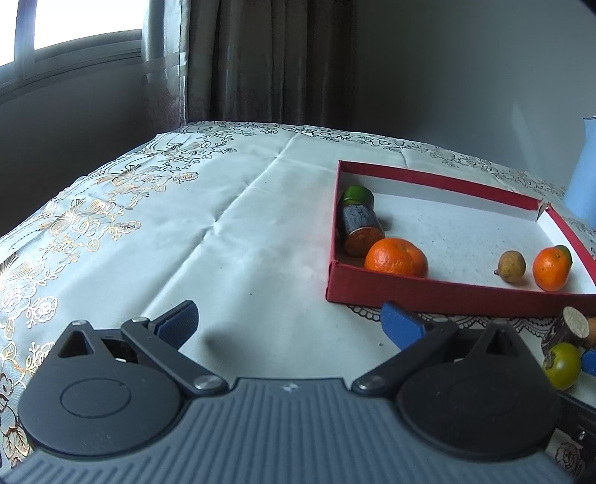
red tray position in the image: (428, 293)
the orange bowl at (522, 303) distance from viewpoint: not in frame
